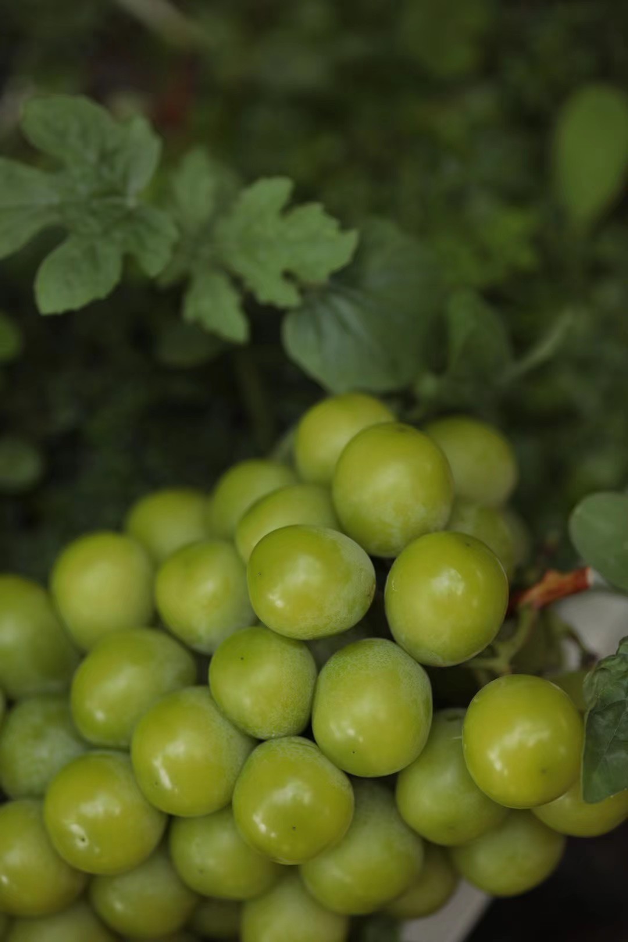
As far as I can tell, the light green grape at (392, 488) is 27.1 centimetres from the camera.
In camera coordinates, the round green grape at (445, 598) has a depth of 25.8 centimetres.
The green grape at (445, 788) sits 26.4 centimetres from the camera.
The small green leaf at (370, 316) lies at roughly 33.5 centimetres from the camera.
Measured from the camera, the point at (543, 376) is 39.6 centimetres away.
